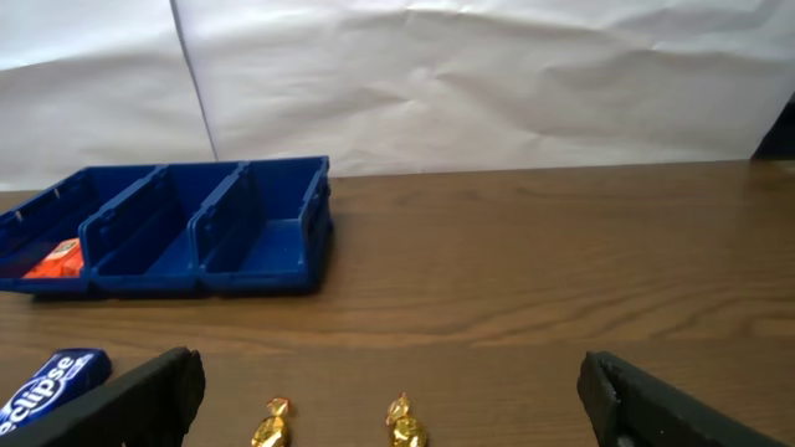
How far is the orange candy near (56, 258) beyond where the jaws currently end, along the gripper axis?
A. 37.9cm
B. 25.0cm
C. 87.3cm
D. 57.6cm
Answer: B.
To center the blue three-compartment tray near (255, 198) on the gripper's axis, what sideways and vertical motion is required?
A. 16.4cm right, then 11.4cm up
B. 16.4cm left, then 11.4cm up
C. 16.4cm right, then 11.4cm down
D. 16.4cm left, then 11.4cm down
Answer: D.
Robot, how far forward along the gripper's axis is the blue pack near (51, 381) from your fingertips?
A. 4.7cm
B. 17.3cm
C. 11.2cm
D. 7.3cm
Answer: C.
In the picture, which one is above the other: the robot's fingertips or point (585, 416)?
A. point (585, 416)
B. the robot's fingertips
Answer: B.
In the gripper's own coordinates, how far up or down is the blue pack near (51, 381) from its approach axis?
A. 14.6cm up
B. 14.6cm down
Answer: B.
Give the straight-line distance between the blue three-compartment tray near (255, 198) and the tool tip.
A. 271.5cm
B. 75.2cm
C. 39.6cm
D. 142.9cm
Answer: C.
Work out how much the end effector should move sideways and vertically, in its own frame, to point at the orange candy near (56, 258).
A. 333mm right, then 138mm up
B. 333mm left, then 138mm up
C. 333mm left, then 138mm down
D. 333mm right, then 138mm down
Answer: C.
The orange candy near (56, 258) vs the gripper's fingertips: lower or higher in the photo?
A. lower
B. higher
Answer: B.
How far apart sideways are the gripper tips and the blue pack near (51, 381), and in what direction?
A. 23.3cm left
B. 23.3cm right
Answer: A.
